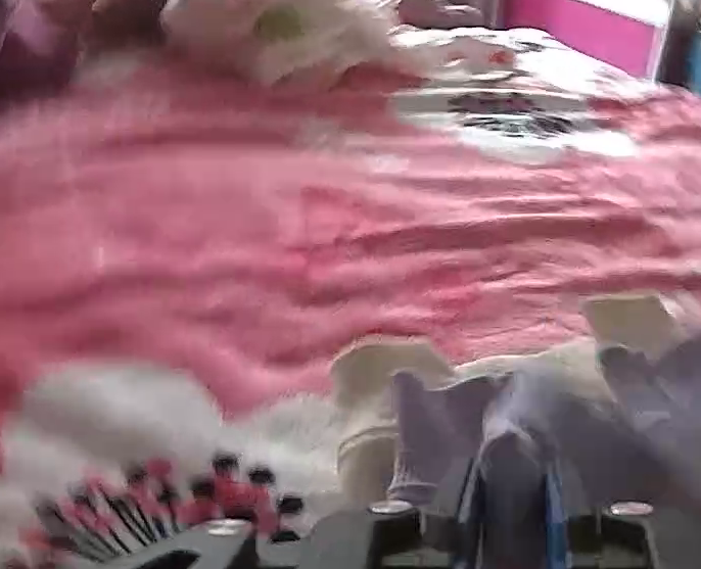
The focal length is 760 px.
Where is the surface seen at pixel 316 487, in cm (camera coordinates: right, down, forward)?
(-1.4, 7.4, 27.3)

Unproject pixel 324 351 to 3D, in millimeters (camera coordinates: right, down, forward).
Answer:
(-12, 30, 345)

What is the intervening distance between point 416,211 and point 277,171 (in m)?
0.111

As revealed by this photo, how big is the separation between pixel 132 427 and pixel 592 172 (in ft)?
1.400

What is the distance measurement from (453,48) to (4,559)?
73.7cm

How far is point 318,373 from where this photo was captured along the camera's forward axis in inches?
13.03

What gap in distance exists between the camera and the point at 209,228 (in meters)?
0.444

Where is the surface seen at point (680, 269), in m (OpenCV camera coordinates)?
(0.200, -0.010, 0.435)

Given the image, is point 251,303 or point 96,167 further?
point 96,167

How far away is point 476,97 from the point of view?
2.393ft

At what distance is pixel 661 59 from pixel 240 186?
5.008 feet

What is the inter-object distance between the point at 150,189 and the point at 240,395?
0.742 ft

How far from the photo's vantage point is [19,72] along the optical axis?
2.221 ft

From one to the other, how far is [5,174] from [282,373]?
309 millimetres

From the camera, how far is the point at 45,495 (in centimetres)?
25.7

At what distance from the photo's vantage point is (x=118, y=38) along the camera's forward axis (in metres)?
0.813

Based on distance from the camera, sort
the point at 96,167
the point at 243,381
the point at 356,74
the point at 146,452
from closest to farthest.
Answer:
the point at 146,452
the point at 243,381
the point at 96,167
the point at 356,74

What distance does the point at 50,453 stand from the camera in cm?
27.6

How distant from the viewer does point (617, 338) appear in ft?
1.050

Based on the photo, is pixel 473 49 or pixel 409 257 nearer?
pixel 409 257

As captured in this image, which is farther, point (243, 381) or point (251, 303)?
point (251, 303)

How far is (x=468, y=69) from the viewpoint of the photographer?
79.9 centimetres

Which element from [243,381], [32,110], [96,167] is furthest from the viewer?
[32,110]
